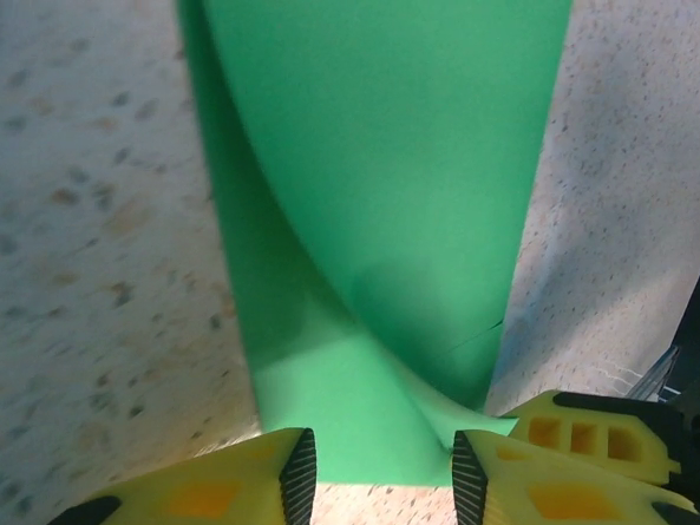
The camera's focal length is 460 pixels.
In the wrist view, how should the gripper be shifted to sit in line with the green paper at (x=399, y=164)? 0.1 inches right, 2.0 inches up.
How far forward must the end effector still travel before its fingertips draw level with the green paper at (x=399, y=164)? 1.3 inches.
